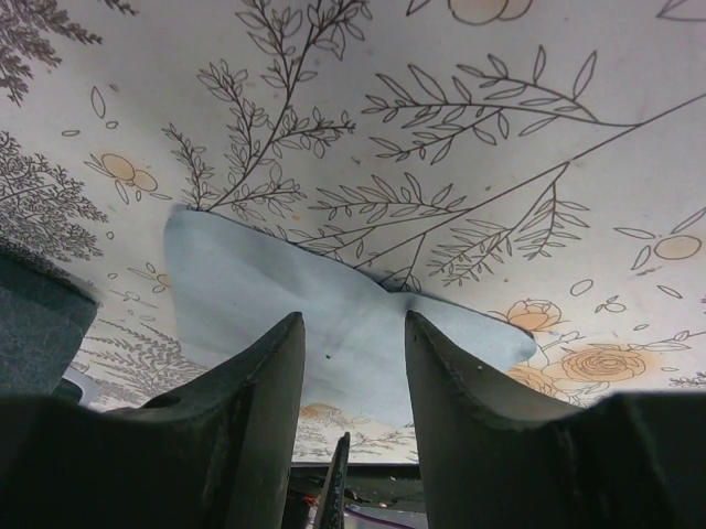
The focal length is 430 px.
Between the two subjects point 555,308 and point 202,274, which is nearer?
point 555,308

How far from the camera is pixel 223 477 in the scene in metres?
0.06

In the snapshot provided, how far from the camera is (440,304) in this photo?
0.14 meters

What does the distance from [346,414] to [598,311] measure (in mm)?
174

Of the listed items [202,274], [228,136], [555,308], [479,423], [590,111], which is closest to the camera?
[479,423]

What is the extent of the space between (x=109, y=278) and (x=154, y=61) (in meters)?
0.12

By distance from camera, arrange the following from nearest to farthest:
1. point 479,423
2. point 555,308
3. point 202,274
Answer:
point 479,423 → point 555,308 → point 202,274

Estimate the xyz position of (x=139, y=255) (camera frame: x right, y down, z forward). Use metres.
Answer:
(-0.082, -0.005, 0.163)

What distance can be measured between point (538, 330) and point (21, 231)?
0.20 m

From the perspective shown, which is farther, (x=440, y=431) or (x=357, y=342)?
(x=357, y=342)

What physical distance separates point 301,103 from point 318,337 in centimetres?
11.2

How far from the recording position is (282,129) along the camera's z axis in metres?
0.10

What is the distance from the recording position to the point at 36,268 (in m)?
0.19

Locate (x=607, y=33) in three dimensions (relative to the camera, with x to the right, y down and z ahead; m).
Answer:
(0.041, -0.039, 0.071)

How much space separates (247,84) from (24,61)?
0.185 feet

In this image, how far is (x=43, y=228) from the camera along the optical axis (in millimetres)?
163

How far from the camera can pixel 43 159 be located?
129mm

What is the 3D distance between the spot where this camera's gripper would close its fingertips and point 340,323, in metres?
0.02

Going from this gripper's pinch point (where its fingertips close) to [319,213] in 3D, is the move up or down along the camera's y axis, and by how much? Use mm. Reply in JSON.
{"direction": "up", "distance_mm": 35}

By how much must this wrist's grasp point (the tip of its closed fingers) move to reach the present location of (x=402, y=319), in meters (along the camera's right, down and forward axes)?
(0.018, -0.001, 0.008)

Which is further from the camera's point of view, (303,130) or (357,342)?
(357,342)

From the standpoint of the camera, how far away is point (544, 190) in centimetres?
9.8

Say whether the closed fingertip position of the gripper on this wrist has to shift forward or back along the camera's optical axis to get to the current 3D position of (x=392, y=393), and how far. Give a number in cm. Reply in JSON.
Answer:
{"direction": "forward", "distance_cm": 6.9}

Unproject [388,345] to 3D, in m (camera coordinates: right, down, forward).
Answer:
(0.013, 0.031, 0.177)

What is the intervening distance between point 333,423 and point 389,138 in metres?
0.23

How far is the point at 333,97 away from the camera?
0.09 m

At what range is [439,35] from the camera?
0.08 meters
